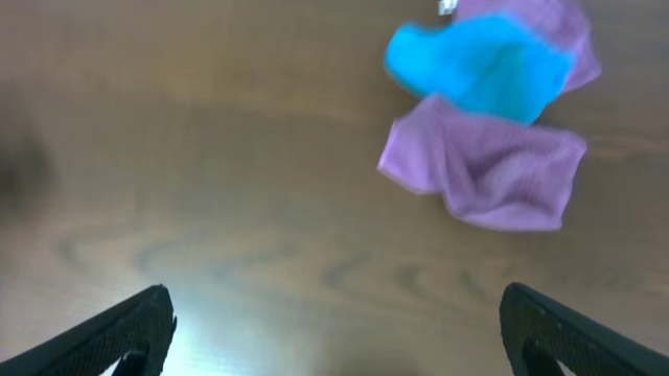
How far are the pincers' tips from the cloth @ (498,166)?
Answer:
roughly 0.396 m
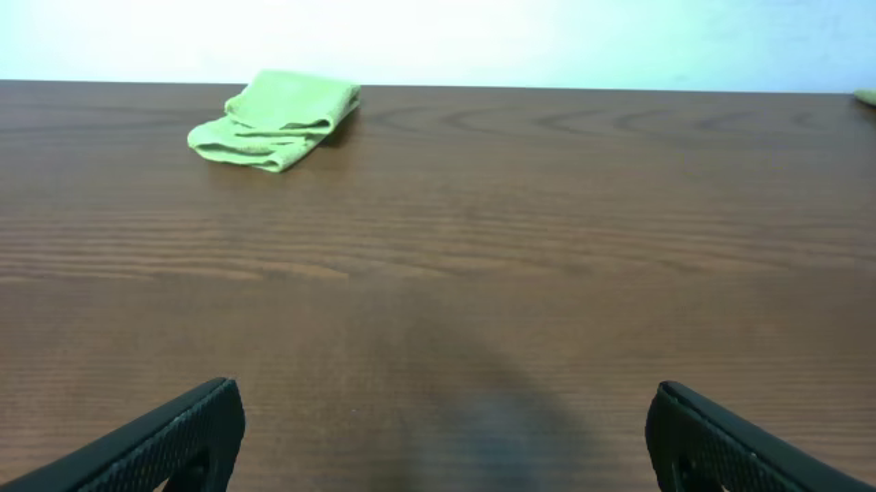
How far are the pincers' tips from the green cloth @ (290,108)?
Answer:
roughly 0.437 m
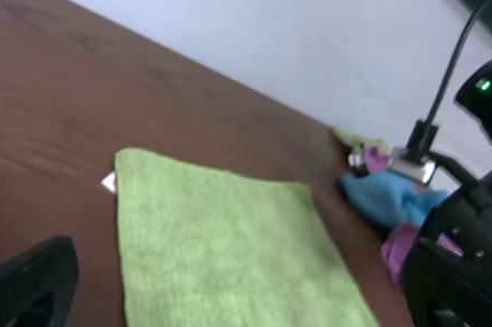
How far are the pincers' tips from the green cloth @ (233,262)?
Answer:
roughly 0.284 m
